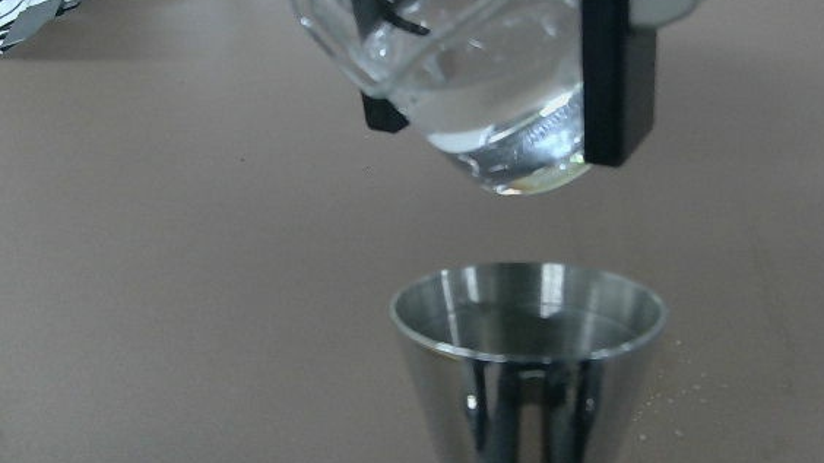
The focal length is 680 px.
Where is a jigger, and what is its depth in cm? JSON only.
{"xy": [526, 367], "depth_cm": 10.9}
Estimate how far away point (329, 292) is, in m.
0.372
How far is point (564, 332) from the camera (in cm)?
15.2
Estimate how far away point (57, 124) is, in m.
0.563
